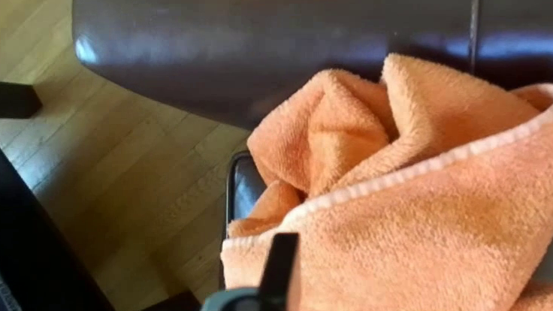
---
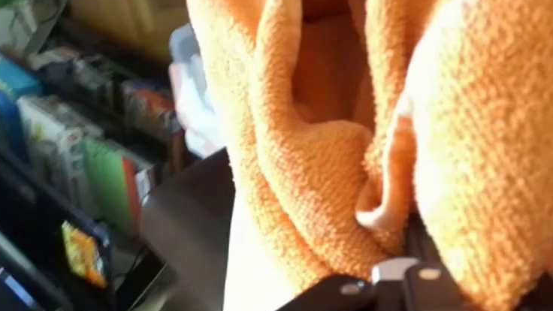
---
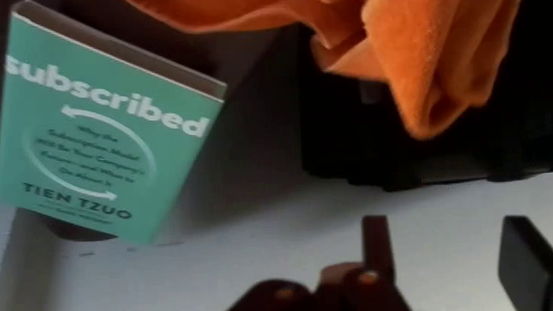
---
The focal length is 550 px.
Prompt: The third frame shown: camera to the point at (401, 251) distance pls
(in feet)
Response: around 2.4 feet

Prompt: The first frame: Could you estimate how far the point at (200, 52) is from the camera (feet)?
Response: around 1.2 feet

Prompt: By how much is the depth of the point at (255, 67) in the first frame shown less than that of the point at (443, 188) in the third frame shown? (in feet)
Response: 1.4 feet

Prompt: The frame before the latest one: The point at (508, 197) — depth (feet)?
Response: around 0.4 feet

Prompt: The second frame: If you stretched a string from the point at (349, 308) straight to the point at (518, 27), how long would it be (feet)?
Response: around 0.2 feet

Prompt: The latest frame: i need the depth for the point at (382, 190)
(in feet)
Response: around 2.6 feet

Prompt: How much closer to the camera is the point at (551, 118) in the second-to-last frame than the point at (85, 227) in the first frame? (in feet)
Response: 3.9 feet

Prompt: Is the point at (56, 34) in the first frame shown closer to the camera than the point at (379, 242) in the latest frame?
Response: no

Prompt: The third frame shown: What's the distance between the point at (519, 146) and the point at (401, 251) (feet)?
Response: around 0.7 feet

